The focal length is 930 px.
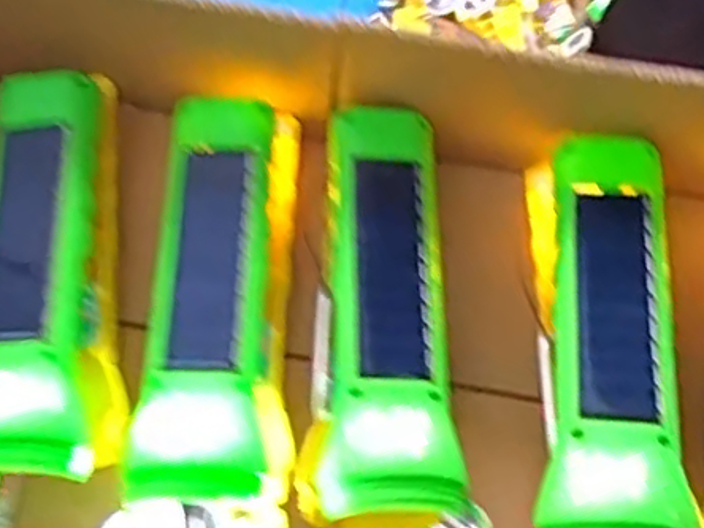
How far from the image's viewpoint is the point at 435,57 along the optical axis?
35.9cm

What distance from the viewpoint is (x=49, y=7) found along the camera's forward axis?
1.197 ft

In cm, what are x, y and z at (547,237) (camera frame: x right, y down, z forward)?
(8.1, -1.1, 38.6)

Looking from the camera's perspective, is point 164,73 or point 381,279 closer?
point 381,279

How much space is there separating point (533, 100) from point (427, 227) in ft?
0.217

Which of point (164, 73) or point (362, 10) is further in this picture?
point (362, 10)

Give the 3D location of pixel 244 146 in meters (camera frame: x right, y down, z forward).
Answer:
(-0.043, -0.047, 0.369)

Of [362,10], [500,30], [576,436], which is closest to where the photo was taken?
[576,436]

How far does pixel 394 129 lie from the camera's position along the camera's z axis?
1.240 feet

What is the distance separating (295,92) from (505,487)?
7.12 inches

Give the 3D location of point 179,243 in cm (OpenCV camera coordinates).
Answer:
(-6.6, -0.8, 35.5)

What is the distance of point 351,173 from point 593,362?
0.117 m

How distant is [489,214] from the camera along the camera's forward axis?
40.9 cm

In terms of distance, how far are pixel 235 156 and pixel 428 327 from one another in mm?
103

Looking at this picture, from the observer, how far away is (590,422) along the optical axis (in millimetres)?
321

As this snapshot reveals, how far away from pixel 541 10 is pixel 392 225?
1010 millimetres

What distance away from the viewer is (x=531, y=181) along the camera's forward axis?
39.4 centimetres

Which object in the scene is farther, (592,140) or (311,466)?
(592,140)

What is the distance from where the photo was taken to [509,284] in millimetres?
404

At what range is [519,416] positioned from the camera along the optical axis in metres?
0.373

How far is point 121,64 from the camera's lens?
1.275 feet

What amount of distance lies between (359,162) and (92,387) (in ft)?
0.443

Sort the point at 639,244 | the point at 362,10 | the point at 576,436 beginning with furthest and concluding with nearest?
the point at 362,10
the point at 639,244
the point at 576,436
